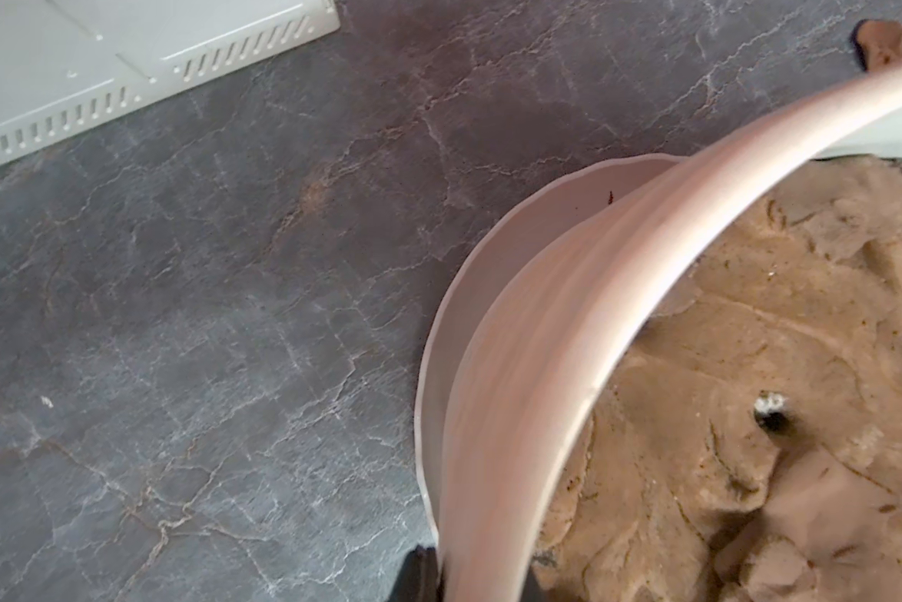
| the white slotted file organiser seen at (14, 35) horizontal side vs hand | Left |
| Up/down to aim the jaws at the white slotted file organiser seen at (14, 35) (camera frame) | Up |
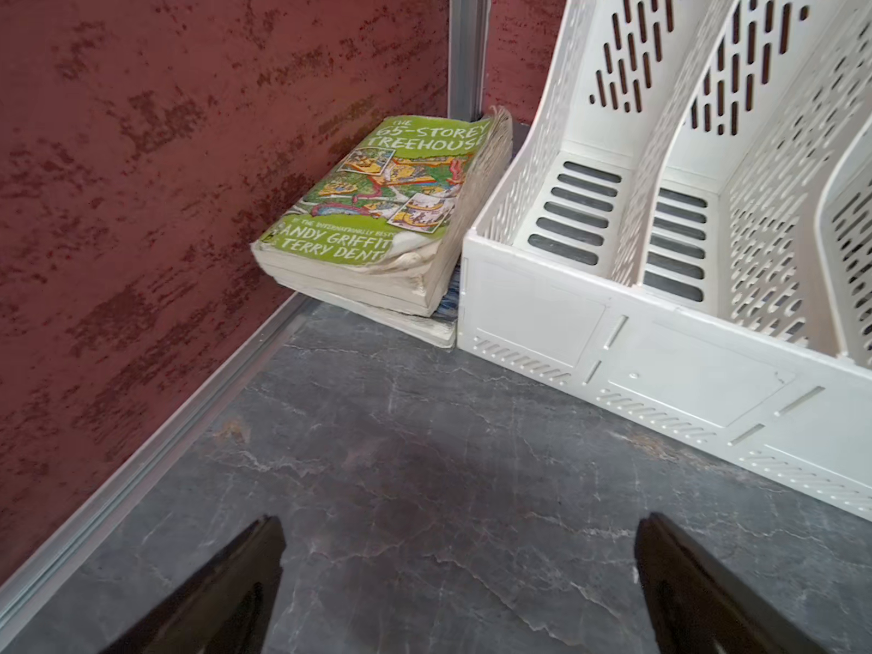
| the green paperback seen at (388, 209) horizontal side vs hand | Left |
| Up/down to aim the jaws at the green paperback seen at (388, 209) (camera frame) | Up |
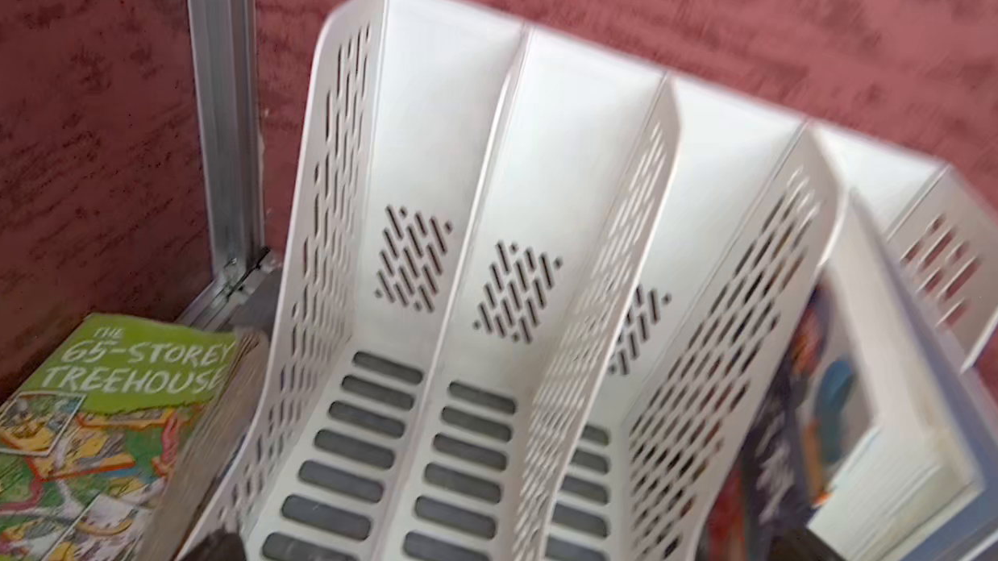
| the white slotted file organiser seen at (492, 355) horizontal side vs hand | Left |
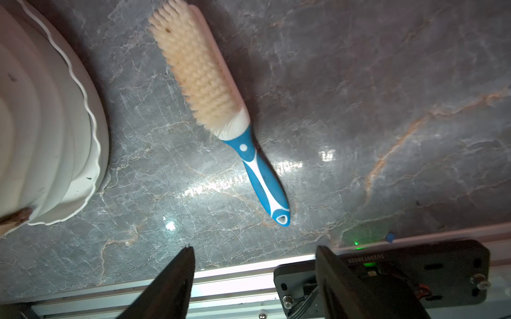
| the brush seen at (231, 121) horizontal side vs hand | Left |
